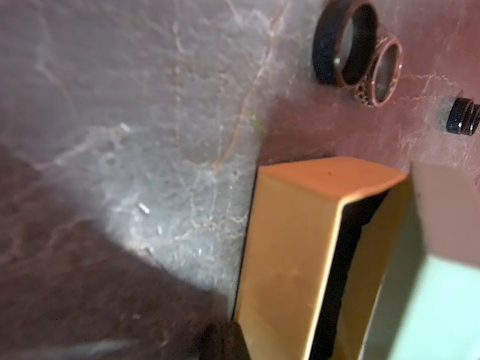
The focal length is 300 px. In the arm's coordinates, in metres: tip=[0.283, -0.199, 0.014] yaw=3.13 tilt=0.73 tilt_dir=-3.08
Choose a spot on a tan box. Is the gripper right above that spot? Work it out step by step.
Tan box: pixel (303, 193)
Where the gripper would land: (223, 339)
Offset right in the picture ≈ 0.014 m
Offset up in the picture ≈ 0.049 m
Picture right, in the arm's axes = (cos(yaw), sin(yaw)) = (cos(3.13), sin(3.13)) = (-1.000, 0.012)
Picture up, in the arm's axes = (-sin(yaw), cos(yaw)) = (-0.012, -1.000)
Move = offset right × picture right + offset up × picture up = 0.014 × (-1.000, 0.012) + 0.049 × (-0.012, -1.000) = (-0.015, -0.049) m
New position = tip + move = (0.283, -0.199) + (-0.015, -0.049) = (0.268, -0.248) m
Distance to move = √((-0.015)² + (-0.049)²) = 0.051 m
Lined up (within 0.02 m)? 0.051 ≥ 0.02, so no
